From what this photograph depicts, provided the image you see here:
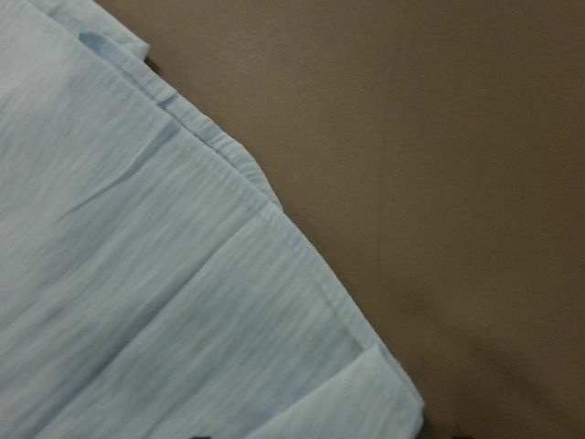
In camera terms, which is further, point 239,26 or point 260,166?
point 239,26

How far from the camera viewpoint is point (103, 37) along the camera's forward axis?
0.705 ft

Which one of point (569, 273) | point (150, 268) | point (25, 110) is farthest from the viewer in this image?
point (25, 110)

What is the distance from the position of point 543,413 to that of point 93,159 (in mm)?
209

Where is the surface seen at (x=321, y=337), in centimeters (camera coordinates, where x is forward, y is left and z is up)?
(16.0, -1.0, -4.5)

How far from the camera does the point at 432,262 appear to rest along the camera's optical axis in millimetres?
163

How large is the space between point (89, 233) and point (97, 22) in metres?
0.115

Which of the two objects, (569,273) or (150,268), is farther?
(150,268)

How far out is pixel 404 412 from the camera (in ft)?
0.487

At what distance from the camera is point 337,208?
0.175 meters

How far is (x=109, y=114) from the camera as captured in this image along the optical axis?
0.664 feet

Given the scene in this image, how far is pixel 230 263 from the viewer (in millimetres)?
173

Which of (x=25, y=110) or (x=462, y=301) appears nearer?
(x=462, y=301)

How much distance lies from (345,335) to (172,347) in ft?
0.223

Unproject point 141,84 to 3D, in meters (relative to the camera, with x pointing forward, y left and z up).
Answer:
(0.205, 0.074, 0.065)

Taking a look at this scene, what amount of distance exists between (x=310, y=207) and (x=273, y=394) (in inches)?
2.93

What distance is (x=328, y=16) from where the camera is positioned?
0.663 ft

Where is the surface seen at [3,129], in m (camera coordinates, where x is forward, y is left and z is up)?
(0.207, 0.143, 0.044)

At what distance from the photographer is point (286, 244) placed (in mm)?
172

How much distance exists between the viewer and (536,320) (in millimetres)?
152

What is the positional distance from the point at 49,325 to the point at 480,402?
171 mm

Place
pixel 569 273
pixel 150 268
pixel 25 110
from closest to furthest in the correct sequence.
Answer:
pixel 569 273
pixel 150 268
pixel 25 110

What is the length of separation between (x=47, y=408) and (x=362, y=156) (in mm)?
163
